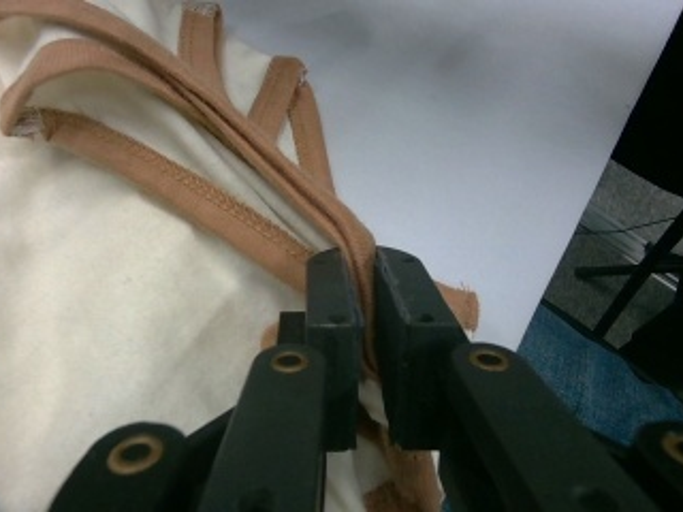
Compute the depth of pixel [342, 62] in camera coordinates. Report lengths in meters.
0.192 m

Which object has the greater depth, pixel [649, 408] or pixel [242, 193]?
pixel [649, 408]

Compute the depth of pixel [551, 124] in camera coordinates. Report lengths in meters.
0.208 m

Estimate the distance that separates pixel [649, 408] and pixel [551, 124]. Report lengths in meters.
0.141 m

Range to pixel [530, 338]? Report lengths in meters.
0.223 m

